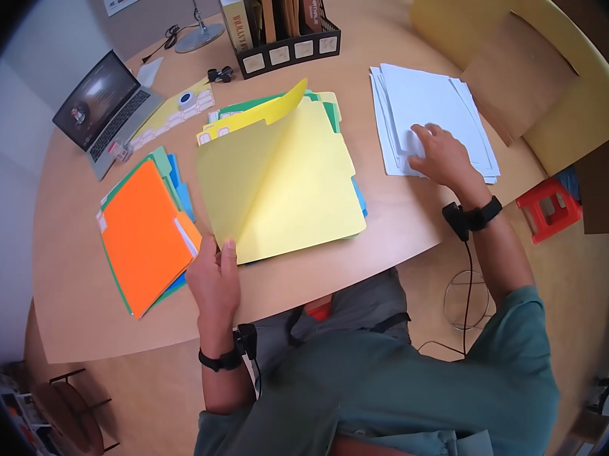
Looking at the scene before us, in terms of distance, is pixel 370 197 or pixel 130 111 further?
pixel 130 111

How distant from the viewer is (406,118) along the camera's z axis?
43.6 cm

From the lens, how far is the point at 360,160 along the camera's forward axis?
435 millimetres

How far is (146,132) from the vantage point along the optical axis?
19.79 inches

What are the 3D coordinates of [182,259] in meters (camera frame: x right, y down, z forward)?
(-0.226, 0.058, 0.389)

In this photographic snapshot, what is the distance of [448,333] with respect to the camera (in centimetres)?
103.6

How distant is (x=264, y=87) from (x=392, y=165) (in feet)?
1.192

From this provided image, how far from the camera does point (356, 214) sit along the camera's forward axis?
14.54 inches

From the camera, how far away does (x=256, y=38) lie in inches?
17.29

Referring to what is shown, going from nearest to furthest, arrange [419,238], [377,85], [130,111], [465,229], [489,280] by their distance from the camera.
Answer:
[489,280] < [465,229] < [419,238] < [377,85] < [130,111]

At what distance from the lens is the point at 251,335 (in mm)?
358

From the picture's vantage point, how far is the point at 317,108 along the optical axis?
435mm

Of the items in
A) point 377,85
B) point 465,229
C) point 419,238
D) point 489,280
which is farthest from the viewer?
point 377,85

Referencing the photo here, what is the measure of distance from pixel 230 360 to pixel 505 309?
43.6 centimetres

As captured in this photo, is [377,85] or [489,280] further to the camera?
[377,85]

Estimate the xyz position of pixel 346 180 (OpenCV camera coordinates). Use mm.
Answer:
(69, -80, 382)

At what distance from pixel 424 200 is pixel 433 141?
4.86 inches

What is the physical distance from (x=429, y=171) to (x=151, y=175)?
57.4 cm

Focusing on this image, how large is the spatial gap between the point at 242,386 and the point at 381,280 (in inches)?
16.60

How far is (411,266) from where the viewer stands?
1.123 metres

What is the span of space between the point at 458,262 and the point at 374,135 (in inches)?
40.79

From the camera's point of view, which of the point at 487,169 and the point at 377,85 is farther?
the point at 377,85

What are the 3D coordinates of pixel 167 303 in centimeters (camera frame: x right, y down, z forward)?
(-26.6, 14.5, 38.0)
